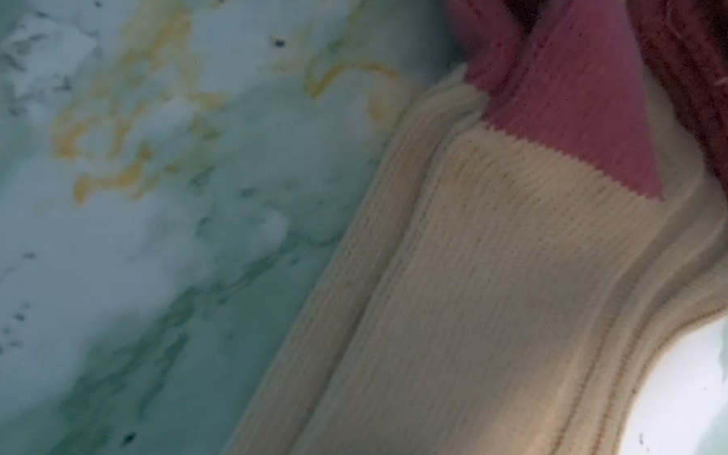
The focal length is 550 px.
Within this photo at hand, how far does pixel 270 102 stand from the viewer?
0.283 feet

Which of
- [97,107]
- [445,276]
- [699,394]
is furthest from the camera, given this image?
[699,394]

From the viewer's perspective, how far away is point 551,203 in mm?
100

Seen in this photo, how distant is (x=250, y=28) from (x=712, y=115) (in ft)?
0.31

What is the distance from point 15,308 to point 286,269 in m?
0.04

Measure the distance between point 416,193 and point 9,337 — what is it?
0.06 metres

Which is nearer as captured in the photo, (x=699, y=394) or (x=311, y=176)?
(x=311, y=176)

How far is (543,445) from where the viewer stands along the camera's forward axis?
107 millimetres

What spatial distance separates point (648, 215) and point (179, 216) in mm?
90

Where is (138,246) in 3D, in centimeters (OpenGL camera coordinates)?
(-3.1, -0.2, -8.0)

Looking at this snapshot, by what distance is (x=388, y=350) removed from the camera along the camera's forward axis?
93 mm

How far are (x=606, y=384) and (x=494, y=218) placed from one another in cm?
4.6

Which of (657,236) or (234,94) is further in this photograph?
(657,236)

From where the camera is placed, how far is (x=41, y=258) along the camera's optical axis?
0.07 metres

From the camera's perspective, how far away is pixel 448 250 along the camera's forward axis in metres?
0.10

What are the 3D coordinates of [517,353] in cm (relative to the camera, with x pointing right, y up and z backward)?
(3.0, -2.2, -10.3)

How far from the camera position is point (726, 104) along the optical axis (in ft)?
0.35

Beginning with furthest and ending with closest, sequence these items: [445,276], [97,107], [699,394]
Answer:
[699,394], [445,276], [97,107]

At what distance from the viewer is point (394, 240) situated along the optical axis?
9.4 cm

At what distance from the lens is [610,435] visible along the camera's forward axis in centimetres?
11.5

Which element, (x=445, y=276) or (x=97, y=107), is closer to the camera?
(x=97, y=107)

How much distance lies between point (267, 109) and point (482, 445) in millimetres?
68

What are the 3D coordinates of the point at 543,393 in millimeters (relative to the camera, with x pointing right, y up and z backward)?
(36, -30, -106)
